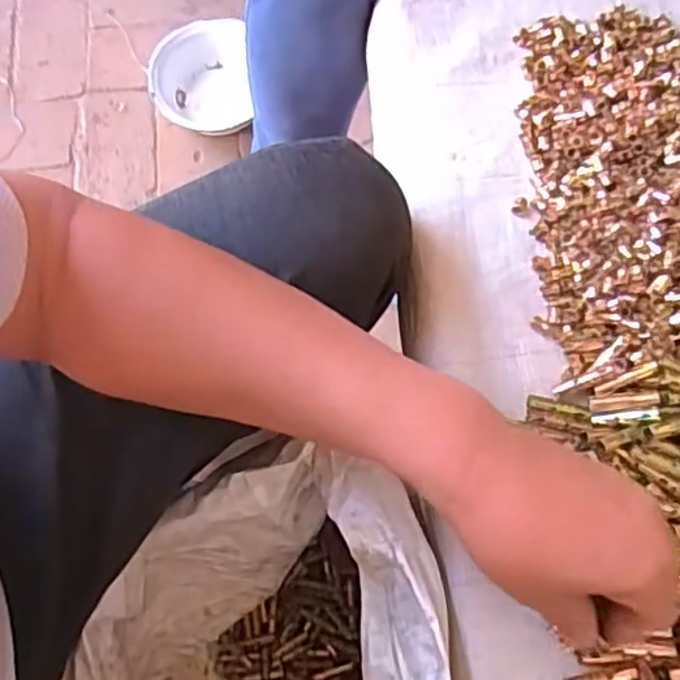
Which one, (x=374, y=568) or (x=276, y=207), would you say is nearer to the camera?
(x=276, y=207)

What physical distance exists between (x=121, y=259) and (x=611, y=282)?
0.31 m

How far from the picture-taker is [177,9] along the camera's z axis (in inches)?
40.76

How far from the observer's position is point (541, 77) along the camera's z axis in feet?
1.78

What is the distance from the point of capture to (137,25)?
1.04m

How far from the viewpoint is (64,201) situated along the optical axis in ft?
1.12

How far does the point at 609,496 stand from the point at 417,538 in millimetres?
139

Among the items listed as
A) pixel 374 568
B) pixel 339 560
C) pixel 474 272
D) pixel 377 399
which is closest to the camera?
pixel 377 399

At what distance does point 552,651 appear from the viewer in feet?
1.44

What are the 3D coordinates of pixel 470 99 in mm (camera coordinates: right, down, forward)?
(95, -181, 541)

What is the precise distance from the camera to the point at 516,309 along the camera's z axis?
0.50 meters

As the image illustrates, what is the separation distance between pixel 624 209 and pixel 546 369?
0.12m

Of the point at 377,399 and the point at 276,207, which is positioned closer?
the point at 377,399

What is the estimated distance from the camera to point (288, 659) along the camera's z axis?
29.44 inches

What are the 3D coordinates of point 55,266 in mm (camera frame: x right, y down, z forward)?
(-136, -36, 335)

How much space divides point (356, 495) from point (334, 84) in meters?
0.37

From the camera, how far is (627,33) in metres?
0.55

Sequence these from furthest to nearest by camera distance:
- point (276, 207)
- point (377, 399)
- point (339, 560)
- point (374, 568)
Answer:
point (339, 560), point (374, 568), point (276, 207), point (377, 399)

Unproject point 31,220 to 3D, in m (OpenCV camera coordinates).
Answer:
(-0.148, -0.058, 0.335)

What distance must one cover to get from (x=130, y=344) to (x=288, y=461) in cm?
16.0

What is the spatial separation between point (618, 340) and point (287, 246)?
0.23 m

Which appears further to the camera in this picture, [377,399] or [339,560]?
[339,560]

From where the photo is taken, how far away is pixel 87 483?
16.69 inches
